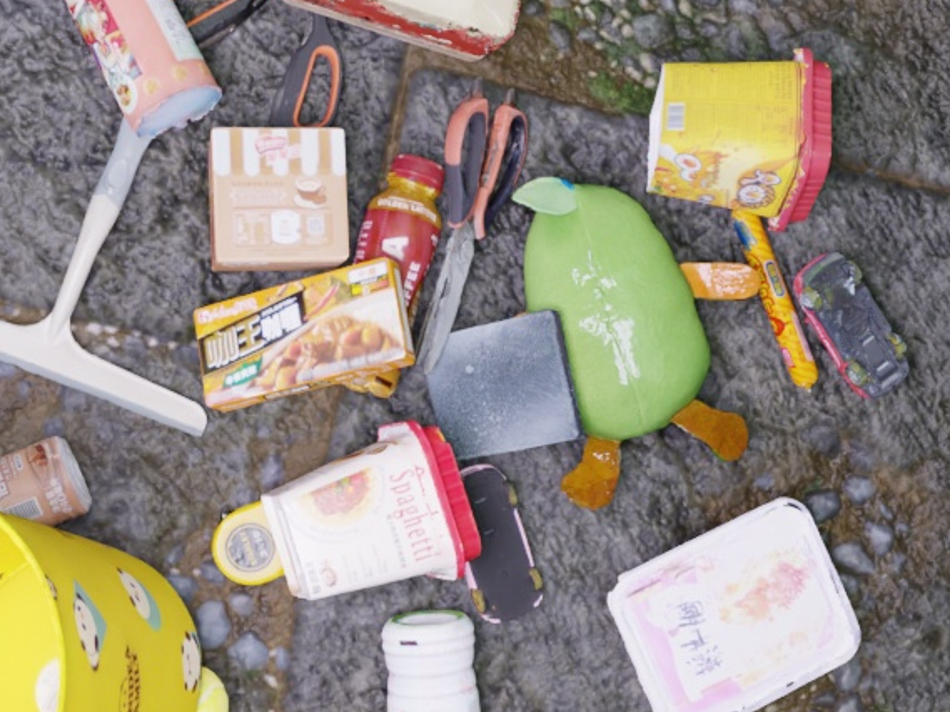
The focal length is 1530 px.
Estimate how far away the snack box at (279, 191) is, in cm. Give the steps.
Opposite edges: (279, 126), (279, 271)
Physical span ≈ 10.4 cm
Span in pixels = 271 - 126 = 145 px
Distance = focal length × physical span / span in pixels = 1530 × 10.4 / 145 = 109.7 cm
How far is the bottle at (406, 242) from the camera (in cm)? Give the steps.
Opposite edges: (403, 154), (411, 317)
Physical span ≈ 12.0 cm
Span in pixels = √((411 - 403)² + (317 - 154)²) = 163 px
Distance = focal length × physical span / span in pixels = 1530 × 12.0 / 163 = 112.6 cm
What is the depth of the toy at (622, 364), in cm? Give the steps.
Opposite edges: (599, 185), (599, 509)
Physical span ≈ 24.2 cm
Span in pixels = 509 - 185 = 324 px
Distance = focal length × physical span / span in pixels = 1530 × 24.2 / 324 = 114.3 cm
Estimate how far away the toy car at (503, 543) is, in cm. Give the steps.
Opposite edges: (469, 465), (516, 619)
Physical span ≈ 12.0 cm
Span in pixels = √((516 - 469)² + (619 - 465)²) = 161 px
Distance = focal length × physical span / span in pixels = 1530 × 12.0 / 161 = 114.0 cm
